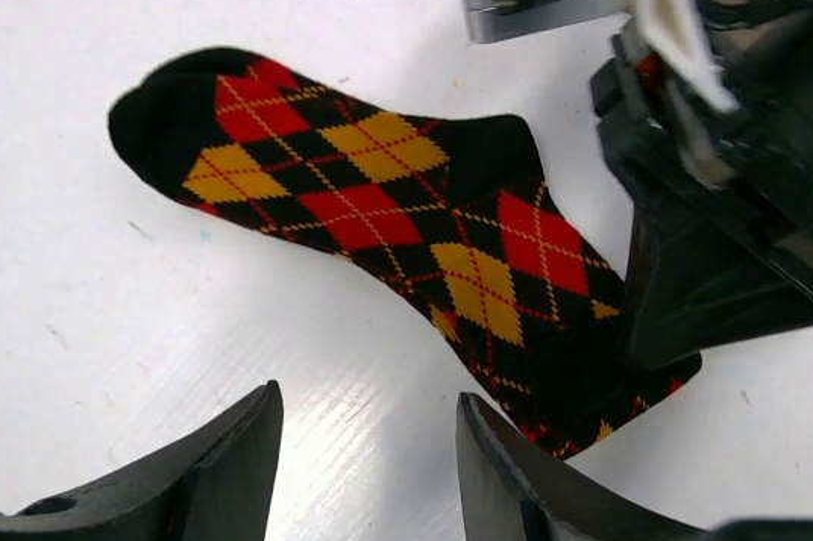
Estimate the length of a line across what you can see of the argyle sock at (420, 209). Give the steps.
Physical size ~ 27.4 cm
Endpoints: (190, 55), (681, 383)
Apparent size = sqrt((681 - 190)**2 + (383 - 55)**2) = 590 px
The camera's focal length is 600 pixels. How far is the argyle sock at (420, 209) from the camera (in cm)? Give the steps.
Depth = focal length * physical size / apparent size = 600 * 27.4 / 590 = 27.9 cm
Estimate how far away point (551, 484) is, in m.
0.088
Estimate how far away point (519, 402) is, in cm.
26.0
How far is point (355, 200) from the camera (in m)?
0.276
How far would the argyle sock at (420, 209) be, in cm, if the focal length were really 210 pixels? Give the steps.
Depth = focal length * physical size / apparent size = 210 * 27.4 / 590 = 9.8 cm
